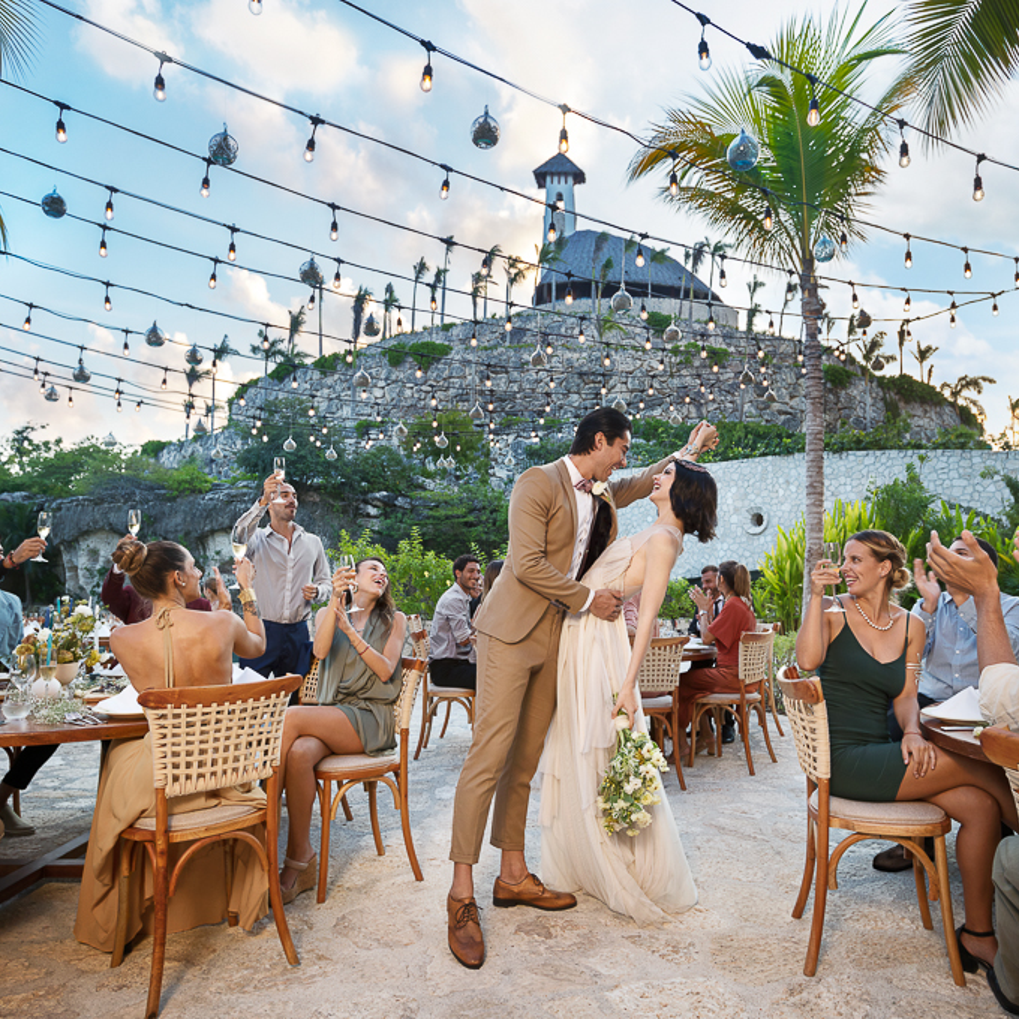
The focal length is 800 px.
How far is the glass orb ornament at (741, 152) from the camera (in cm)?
440.0
